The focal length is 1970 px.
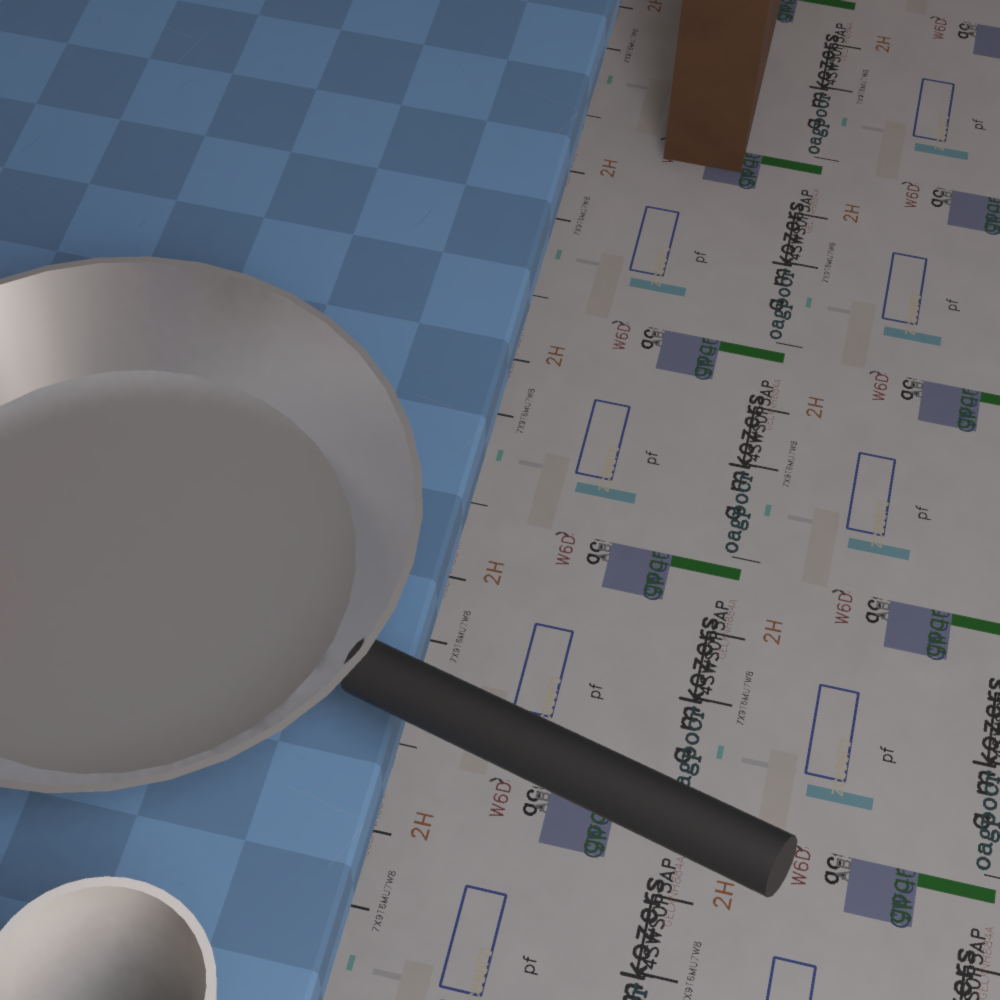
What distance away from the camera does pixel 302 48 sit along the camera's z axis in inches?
36.92

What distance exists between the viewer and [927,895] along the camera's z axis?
1605mm

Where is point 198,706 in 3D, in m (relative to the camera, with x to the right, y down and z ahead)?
(-0.113, 0.077, 0.738)

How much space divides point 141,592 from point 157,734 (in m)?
0.062

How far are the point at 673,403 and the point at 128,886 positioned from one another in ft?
4.348

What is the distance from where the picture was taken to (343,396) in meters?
0.790

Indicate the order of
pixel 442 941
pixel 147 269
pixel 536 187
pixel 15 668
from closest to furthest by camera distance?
pixel 15 668 < pixel 147 269 < pixel 536 187 < pixel 442 941

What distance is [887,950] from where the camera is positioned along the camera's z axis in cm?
157.8

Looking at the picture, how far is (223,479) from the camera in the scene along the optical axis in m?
0.795

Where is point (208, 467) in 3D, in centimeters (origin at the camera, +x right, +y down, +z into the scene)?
(-11.8, -1.3, 79.9)

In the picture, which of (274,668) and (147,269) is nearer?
(274,668)

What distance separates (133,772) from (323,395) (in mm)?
175

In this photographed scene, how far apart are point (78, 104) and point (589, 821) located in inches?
35.12

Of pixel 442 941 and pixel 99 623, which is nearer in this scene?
pixel 99 623

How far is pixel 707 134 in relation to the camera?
2004 mm

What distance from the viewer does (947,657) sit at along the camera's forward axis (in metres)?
1.728

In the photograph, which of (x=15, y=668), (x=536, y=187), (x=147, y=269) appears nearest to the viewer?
(x=15, y=668)

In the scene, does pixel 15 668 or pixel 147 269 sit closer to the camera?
pixel 15 668

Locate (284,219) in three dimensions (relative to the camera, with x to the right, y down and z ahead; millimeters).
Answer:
(-96, -125, 878)

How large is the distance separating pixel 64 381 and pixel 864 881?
3.251 feet

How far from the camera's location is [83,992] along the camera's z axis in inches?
25.23

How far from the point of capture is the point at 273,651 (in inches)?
29.60

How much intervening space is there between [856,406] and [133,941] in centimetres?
135.3
